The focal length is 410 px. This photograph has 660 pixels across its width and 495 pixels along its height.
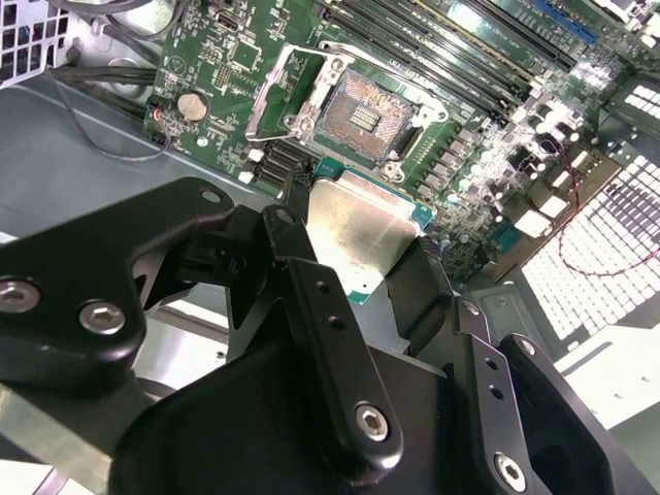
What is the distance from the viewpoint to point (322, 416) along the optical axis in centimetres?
6.4

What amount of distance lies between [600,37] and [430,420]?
0.278 m

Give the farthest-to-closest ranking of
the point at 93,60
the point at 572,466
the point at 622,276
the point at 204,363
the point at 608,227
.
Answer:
1. the point at 204,363
2. the point at 93,60
3. the point at 608,227
4. the point at 622,276
5. the point at 572,466

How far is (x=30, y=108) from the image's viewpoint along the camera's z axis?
0.267 m

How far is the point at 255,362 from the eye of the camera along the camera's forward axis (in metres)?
0.073

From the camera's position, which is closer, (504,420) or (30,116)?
(504,420)

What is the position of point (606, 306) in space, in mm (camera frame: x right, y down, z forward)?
(168, 37, 244)

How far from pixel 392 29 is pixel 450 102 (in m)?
0.064

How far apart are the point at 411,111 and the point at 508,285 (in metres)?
0.155

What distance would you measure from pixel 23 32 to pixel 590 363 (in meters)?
0.383

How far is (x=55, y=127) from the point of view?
266mm

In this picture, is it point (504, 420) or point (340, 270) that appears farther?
point (340, 270)

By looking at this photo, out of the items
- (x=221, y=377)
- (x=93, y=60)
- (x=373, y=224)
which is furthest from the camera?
(x=93, y=60)

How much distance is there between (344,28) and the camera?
260 mm

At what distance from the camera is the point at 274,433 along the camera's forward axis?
0.206 feet

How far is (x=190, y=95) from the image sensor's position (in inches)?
11.17

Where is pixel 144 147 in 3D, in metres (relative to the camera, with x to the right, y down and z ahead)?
(-0.136, -0.072, 0.299)

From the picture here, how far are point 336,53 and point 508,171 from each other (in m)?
0.159

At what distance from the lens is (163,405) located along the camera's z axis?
6.0 centimetres

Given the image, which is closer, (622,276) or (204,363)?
(622,276)

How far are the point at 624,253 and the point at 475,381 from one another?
0.224m

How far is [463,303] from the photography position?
12.3 cm

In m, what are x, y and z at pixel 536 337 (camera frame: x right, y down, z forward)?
(0.142, 0.063, 0.276)
